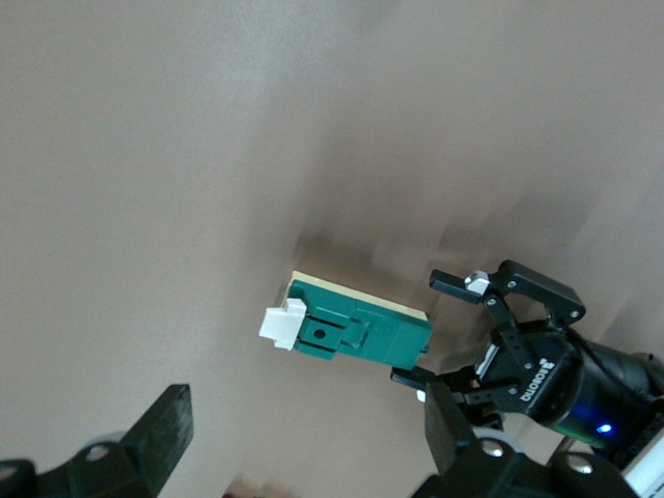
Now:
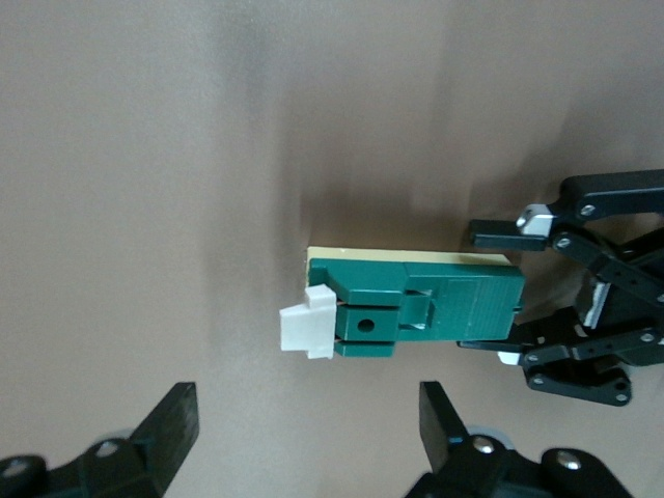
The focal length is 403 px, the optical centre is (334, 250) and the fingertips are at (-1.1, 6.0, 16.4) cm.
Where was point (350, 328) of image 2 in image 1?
[308, 333]
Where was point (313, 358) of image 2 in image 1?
[278, 347]
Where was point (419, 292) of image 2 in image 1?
[360, 321]
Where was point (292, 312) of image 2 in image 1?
[274, 311]
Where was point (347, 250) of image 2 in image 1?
[319, 280]
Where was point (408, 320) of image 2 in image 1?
[348, 338]
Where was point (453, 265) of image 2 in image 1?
[388, 309]
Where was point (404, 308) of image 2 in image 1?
[347, 329]
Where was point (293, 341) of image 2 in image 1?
[268, 331]
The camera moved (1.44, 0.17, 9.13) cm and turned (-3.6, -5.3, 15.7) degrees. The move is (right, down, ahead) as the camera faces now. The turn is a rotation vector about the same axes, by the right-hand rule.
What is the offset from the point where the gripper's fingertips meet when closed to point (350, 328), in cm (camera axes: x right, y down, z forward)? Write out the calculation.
Match in image 1: (308, 333)
Lens distortion: small
With the camera's turn undone = (308, 333) rotated by (3.6, 5.3, -15.7) degrees = (365, 306)
Disparity in y = 306 - 328 = -22 px
Pixels from centre = 306 - 250 = 56 px
Depth = (focal length * move down - pixels from centre * move ahead) / disparity = (403 * 0.17 - 56 * 9.13) / (-22) = (68.51 - 511.28) / (-22) = -442.77 / (-22) = 20.1 cm
Right of the camera = (x - centre x) * depth / focal length = (350 - 334) * 20.1 / 403 = 0.8 cm
Down from the camera = (y - centre y) * depth / focal length = (328 - 250) * 20.1 / 403 = 3.9 cm
Offset = (right, down, depth) - fingertips = (0.8, 3.9, 20.1) - (-1.1, 6.0, 16.4) = (1.9, -2.1, 3.7) cm
Between the fingers? no
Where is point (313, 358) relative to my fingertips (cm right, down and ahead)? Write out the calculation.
Match in image 1: (278, 347)
Lens distortion: small
With the camera's turn undone = (278, 347) rotated by (3.6, 5.3, -15.7) degrees = (340, 327)
Disparity in y = 327 - 358 = -31 px
Pixels from centre = 327 - 250 = 77 px
Depth = (focal length * move down - pixels from centre * move ahead) / disparity = (403 * 0.17 - 77 * 9.13) / (-31) = (68.51 - 703.01) / (-31) = -634.5 / (-31) = 20.5 cm
Right of the camera = (x - centre x) * depth / focal length = (313 - 334) * 20.5 / 403 = -1.1 cm
Down from the camera = (y - centre y) * depth / focal length = (358 - 250) * 20.5 / 403 = 5.5 cm
Offset = (right, down, depth) - fingertips = (-1.1, 5.5, 20.5) - (-1.1, 6.0, 16.4) = (0.0, -0.5, 4.1) cm
Between the fingers? no
